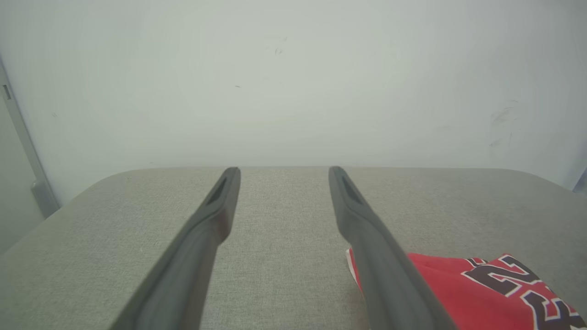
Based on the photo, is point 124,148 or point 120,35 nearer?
point 120,35

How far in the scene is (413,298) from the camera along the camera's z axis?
0.052 meters

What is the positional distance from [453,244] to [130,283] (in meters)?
0.402

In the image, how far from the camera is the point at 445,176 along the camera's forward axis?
19.72 inches

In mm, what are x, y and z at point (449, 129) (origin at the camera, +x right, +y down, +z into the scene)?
(496, -88, 709)

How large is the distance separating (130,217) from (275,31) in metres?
0.500

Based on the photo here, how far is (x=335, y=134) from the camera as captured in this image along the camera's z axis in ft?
2.214

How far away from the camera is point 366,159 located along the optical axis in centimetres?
71.9

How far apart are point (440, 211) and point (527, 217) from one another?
15.8 centimetres

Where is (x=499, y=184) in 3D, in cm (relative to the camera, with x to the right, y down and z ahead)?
(45.2, 6.0, 47.8)

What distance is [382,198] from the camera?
1.314 ft

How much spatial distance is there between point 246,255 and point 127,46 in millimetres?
586

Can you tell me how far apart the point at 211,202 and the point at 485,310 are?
9.66 inches

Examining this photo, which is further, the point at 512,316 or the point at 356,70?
the point at 356,70

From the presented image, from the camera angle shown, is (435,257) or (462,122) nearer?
(435,257)

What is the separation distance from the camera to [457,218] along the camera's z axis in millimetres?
356

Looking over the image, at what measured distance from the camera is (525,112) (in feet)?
2.344

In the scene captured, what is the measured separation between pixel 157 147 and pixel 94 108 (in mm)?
187

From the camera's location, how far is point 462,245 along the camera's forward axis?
304 millimetres

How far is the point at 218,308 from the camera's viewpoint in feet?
0.712

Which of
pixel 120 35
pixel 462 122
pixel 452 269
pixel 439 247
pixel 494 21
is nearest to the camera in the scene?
pixel 452 269

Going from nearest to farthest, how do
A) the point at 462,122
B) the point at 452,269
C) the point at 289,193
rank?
the point at 452,269 < the point at 289,193 < the point at 462,122

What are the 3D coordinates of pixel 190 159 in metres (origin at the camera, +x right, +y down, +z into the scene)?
(-0.304, 0.006, 0.669)
